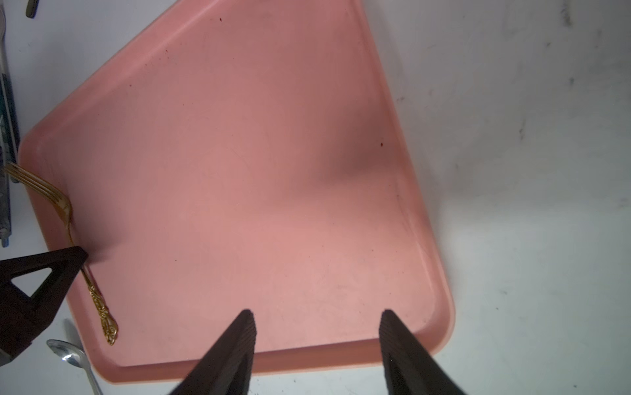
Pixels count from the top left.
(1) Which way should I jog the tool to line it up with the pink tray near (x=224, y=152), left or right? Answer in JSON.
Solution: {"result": "left"}
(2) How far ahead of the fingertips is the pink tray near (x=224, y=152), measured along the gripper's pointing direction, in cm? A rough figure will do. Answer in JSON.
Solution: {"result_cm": 11}
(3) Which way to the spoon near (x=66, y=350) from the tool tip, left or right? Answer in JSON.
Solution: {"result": "left"}
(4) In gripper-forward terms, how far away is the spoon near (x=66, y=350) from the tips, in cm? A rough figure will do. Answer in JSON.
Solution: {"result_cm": 10}
